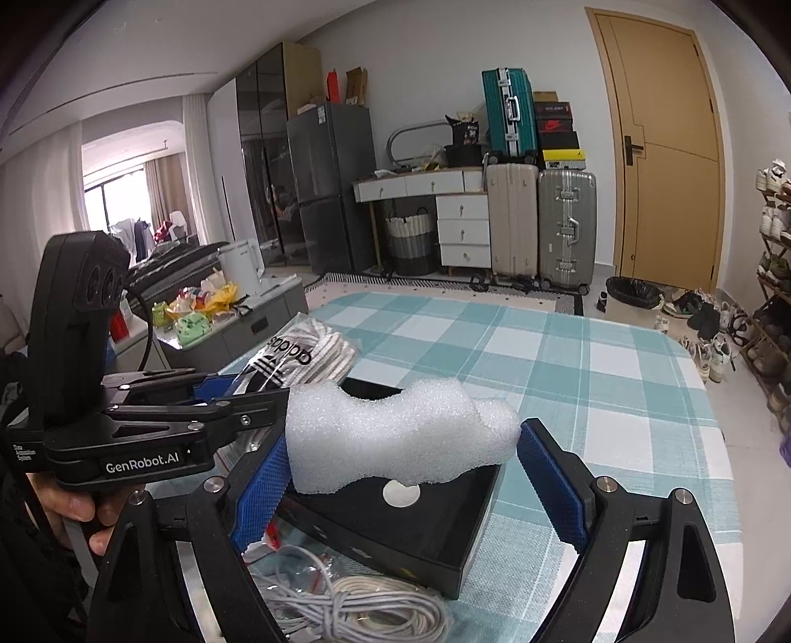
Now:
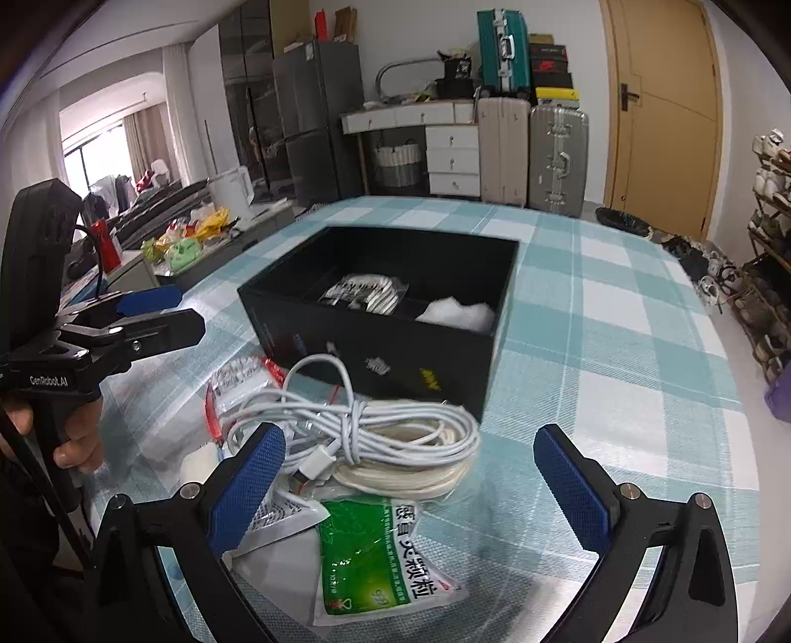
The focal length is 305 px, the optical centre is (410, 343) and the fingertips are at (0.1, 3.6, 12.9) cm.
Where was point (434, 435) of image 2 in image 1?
[408, 623]
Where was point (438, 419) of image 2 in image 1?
[411, 609]
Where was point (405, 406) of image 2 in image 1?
[383, 595]
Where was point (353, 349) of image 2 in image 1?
[337, 538]
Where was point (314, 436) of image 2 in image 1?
[301, 620]
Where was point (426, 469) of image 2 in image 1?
out of view
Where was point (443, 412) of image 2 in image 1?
[417, 601]
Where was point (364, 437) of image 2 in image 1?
[343, 626]
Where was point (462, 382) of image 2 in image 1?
[438, 579]
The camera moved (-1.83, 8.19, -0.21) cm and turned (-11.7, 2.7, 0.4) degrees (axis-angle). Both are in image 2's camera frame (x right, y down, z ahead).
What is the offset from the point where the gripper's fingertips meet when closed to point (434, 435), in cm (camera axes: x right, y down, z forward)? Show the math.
Same point in image 1: (408, 623)
Lens distortion: too large to triangulate
Depth ≈ 14.1 cm
Right of the camera ≈ 1.2 cm
Down from the camera ≈ 4.4 cm
Offset = (right, down, depth) - fingertips = (1.2, 4.4, 14.1) - (0.1, 3.6, 12.9) = (1.1, 0.8, 1.2) cm
Between the fingers? maybe
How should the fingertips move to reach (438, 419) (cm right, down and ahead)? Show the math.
Same point in image 1: (411, 609)
Lens distortion: too large to triangulate
Depth ≈ 15.0 cm
Right of the camera ≈ 1.4 cm
Down from the camera ≈ 3.9 cm
Offset = (right, down, depth) - fingertips = (1.4, 3.9, 15.0) - (0.1, 3.6, 12.9) = (1.3, 0.3, 2.1) cm
Between the fingers? no
